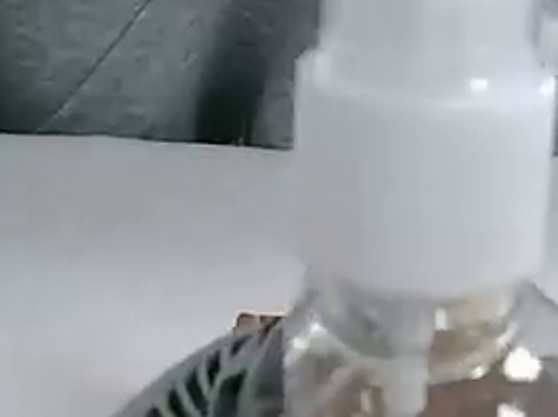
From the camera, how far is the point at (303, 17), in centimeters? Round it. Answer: 35 centimeters
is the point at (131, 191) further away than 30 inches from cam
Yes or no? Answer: No
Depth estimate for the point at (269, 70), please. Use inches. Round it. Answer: 15 inches
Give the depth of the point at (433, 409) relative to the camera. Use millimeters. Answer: 93 millimeters
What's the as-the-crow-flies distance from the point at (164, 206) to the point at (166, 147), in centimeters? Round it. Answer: 4 centimeters
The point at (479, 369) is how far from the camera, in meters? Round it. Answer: 0.09 meters
